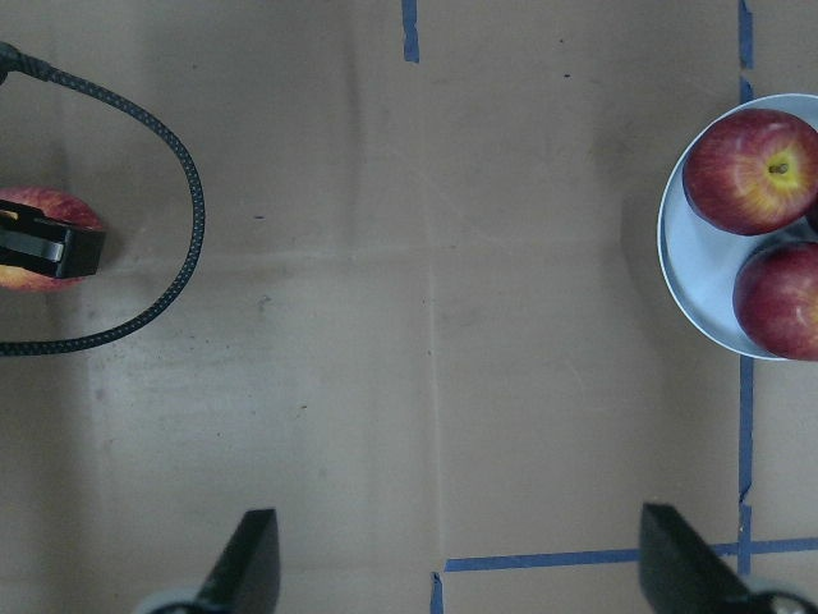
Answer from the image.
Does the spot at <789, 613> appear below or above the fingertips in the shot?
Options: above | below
below
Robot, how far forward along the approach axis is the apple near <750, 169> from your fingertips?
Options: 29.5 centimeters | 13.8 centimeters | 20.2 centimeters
20.2 centimeters
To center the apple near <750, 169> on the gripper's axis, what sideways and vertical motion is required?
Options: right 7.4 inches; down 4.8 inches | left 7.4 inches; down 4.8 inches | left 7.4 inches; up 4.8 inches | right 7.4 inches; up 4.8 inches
right 7.4 inches; up 4.8 inches
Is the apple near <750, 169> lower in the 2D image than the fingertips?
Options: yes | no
no
